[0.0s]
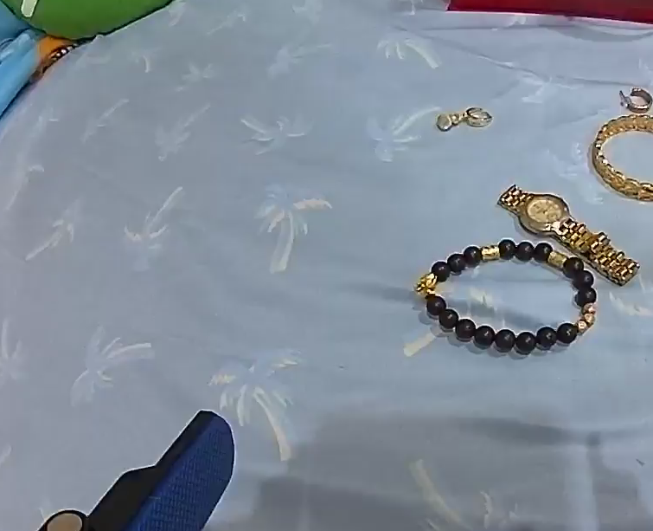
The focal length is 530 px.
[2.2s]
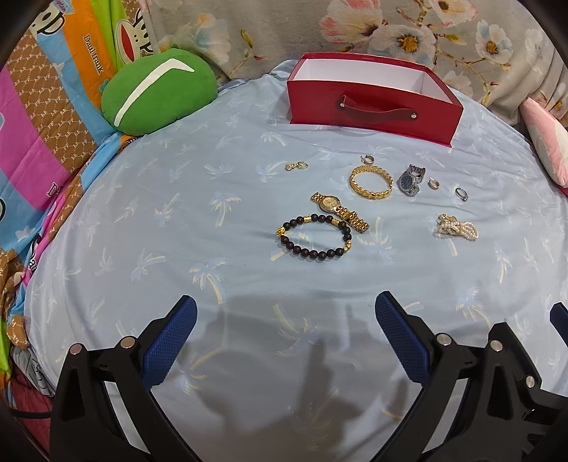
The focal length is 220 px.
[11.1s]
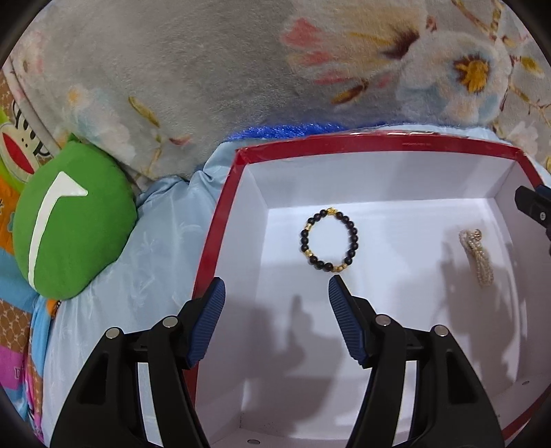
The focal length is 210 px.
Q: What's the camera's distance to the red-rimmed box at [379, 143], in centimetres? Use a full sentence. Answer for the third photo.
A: The red-rimmed box at [379, 143] has a depth from the camera of 16.6 centimetres.
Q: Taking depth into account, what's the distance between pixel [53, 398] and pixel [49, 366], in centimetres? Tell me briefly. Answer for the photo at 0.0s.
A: The straight-line distance between pixel [53, 398] and pixel [49, 366] is 2.1 centimetres.
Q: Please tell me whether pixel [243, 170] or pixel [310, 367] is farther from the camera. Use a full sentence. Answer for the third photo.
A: Between pixel [310, 367] and pixel [243, 170], the one that lies farther from the camera is pixel [243, 170].
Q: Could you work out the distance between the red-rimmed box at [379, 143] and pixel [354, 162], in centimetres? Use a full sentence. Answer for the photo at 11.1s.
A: Between the red-rimmed box at [379, 143] and pixel [354, 162], the distance is 3.1 centimetres.
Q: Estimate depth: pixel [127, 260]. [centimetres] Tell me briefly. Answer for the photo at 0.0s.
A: From the lens, pixel [127, 260] is about 29.0 centimetres away.
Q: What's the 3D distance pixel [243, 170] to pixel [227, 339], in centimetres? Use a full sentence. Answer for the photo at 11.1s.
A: The vector from pixel [243, 170] to pixel [227, 339] has a length of 15.2 centimetres.
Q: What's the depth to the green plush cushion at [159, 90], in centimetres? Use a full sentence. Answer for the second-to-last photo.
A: From where the picture was taken, the green plush cushion at [159, 90] is about 43.4 centimetres away.
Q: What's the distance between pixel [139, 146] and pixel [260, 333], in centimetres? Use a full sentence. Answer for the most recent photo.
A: Taking depth into account, pixel [139, 146] and pixel [260, 333] are 34.6 centimetres apart.
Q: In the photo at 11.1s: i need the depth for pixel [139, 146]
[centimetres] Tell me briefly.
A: From the lens, pixel [139, 146] is about 29.7 centimetres away.
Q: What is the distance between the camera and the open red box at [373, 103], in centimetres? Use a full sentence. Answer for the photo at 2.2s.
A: From where the picture was taken, the open red box at [373, 103] is about 30.4 centimetres away.
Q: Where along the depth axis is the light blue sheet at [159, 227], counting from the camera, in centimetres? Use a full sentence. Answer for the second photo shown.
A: The camera is separated from the light blue sheet at [159, 227] by 25.0 centimetres.
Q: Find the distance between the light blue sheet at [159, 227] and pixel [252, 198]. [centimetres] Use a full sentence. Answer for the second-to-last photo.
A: The vector from the light blue sheet at [159, 227] to pixel [252, 198] has a length of 12.7 centimetres.
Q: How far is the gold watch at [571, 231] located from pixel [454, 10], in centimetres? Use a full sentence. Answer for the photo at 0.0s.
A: The distance of the gold watch at [571, 231] from pixel [454, 10] is about 24.2 centimetres.
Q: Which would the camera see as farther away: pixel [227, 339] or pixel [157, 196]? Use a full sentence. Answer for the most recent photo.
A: Between pixel [157, 196] and pixel [227, 339], the one that lies farther from the camera is pixel [157, 196].
